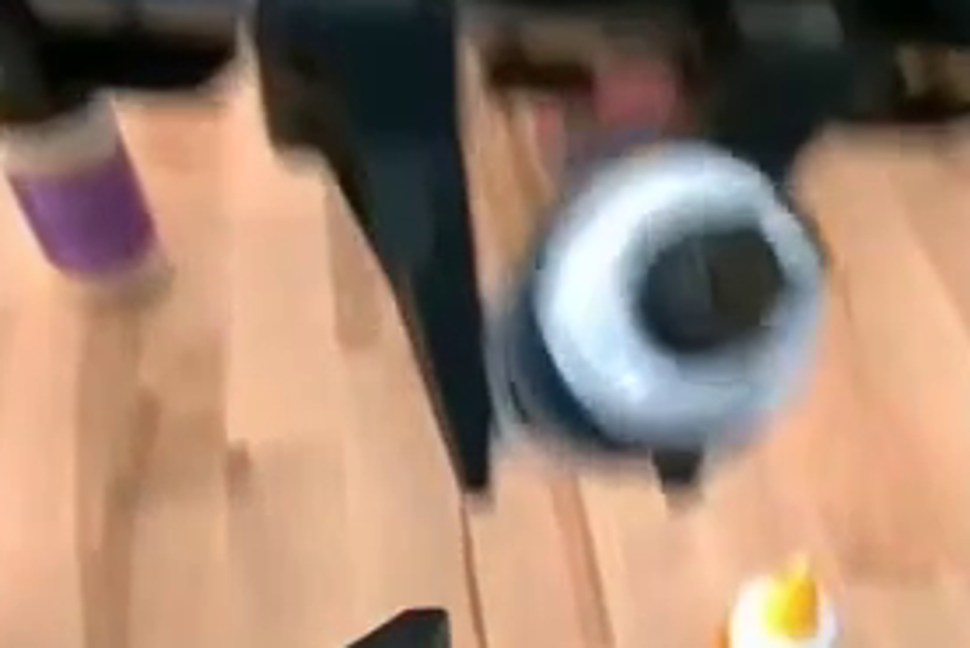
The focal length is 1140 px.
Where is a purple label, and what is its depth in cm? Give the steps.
Location: (85, 211)
Edges: (38, 231), (147, 205)
Span in pixels = √((147 - 38)² + (231 - 205)²) = 112 px
True span ≈ 4.2 cm
Distance = focal length × true span / span in pixels = 1140 × 4.2 / 112 = 42.8 cm
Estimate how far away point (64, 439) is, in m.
0.435
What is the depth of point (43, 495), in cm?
42.0
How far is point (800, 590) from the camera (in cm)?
28.0
